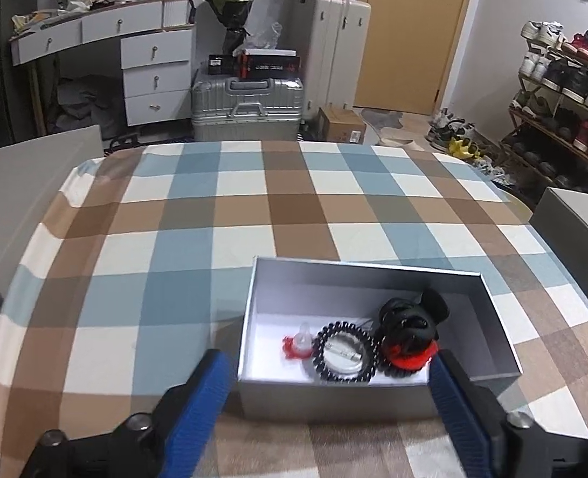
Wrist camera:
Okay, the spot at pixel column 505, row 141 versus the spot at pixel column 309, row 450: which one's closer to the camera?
the spot at pixel column 309, row 450
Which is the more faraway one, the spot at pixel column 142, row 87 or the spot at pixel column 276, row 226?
the spot at pixel column 142, row 87
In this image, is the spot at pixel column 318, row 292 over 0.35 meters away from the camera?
no
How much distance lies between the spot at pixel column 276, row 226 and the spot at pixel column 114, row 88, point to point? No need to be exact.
~1.7 meters
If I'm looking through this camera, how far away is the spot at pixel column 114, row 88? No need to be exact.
~1.5 meters
